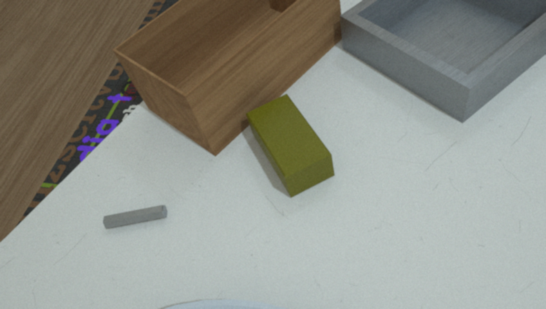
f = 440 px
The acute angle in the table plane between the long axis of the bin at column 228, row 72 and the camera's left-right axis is 47 degrees.
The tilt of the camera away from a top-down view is 38 degrees.
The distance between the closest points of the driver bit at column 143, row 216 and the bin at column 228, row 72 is 4.4 cm.
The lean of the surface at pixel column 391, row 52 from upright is 0 degrees.
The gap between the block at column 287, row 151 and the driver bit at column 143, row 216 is 6.8 cm.
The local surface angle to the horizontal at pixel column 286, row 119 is 0 degrees.
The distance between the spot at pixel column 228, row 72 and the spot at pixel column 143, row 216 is 9.8 cm.
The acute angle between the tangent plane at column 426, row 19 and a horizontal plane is 0 degrees.
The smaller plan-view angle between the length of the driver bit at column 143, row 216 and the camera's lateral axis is 6 degrees.
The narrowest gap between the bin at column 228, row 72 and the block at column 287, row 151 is 0.9 cm.
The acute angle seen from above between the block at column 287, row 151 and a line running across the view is 65 degrees.
